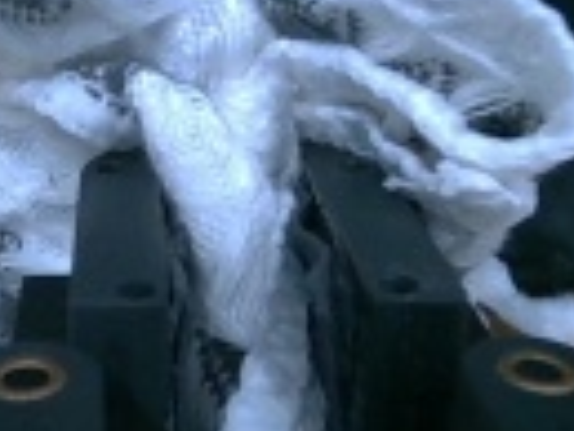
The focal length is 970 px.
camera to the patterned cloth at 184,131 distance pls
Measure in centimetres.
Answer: 8.8 cm
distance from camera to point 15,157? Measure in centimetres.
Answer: 9.4 cm
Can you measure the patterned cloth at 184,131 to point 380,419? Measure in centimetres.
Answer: 3.0 cm
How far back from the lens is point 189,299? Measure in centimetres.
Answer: 8.7 cm
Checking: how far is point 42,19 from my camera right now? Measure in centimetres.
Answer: 8.5 cm
